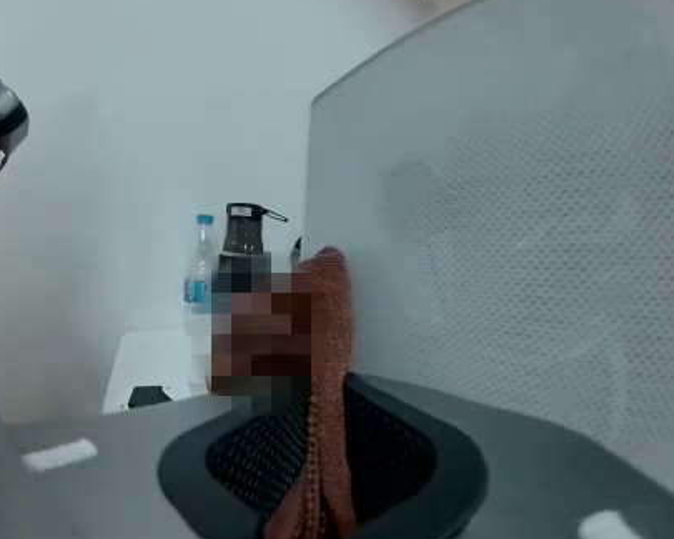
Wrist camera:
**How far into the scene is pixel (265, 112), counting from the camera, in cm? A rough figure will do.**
53 cm

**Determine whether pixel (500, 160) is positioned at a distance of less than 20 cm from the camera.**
yes

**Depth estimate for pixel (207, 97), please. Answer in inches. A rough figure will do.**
18 in

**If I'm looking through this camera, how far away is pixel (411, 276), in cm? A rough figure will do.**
10 cm

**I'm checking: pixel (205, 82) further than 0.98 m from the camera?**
no

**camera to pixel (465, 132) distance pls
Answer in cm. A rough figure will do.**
8 cm

